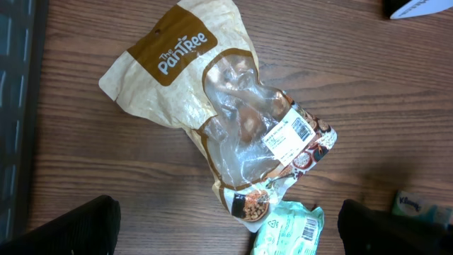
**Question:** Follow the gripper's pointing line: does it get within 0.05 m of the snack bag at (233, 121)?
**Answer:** yes

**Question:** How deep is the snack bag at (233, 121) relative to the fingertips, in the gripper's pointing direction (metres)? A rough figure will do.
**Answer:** ~0.14 m

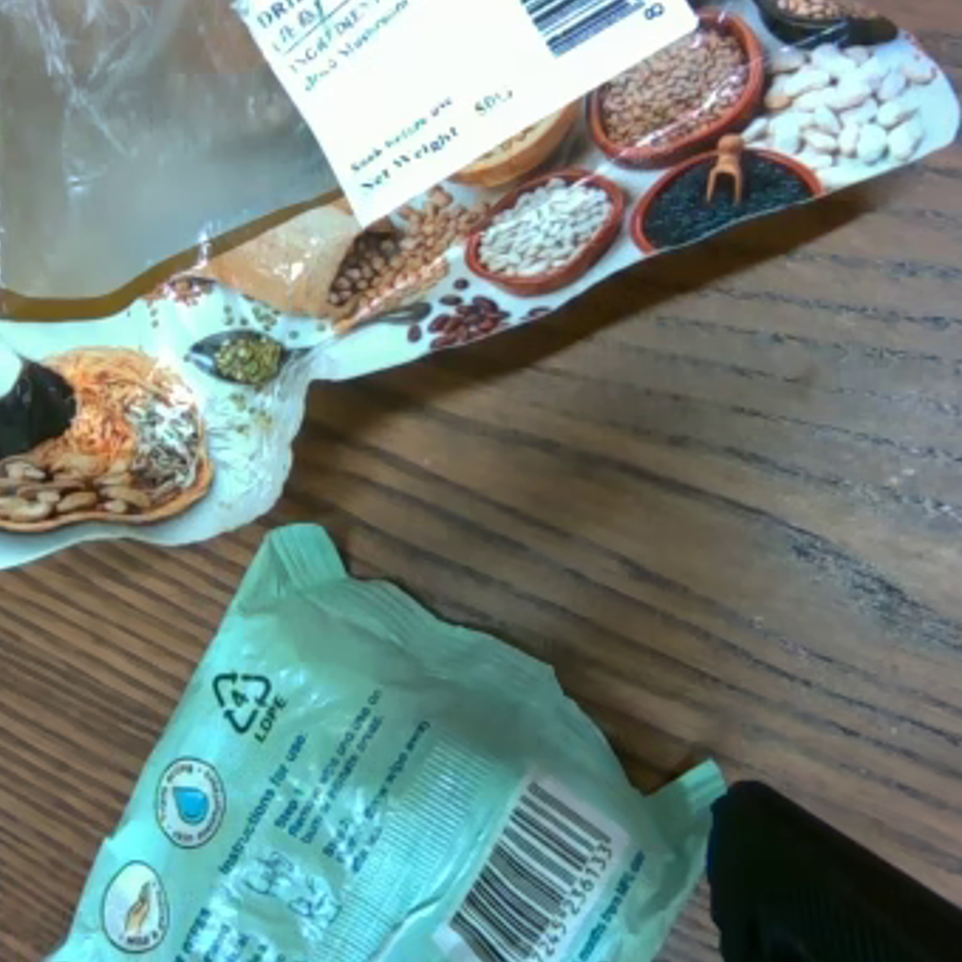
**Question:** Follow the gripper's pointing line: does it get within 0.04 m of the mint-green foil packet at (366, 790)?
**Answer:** yes

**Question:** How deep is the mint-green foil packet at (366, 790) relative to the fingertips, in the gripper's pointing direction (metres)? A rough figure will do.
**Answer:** ~0.03 m

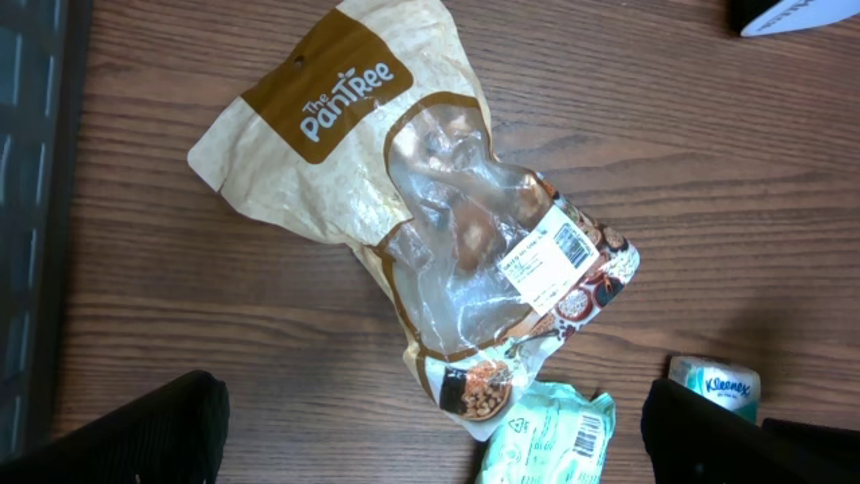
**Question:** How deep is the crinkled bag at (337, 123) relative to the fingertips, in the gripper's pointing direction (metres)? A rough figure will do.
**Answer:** ~0.13 m

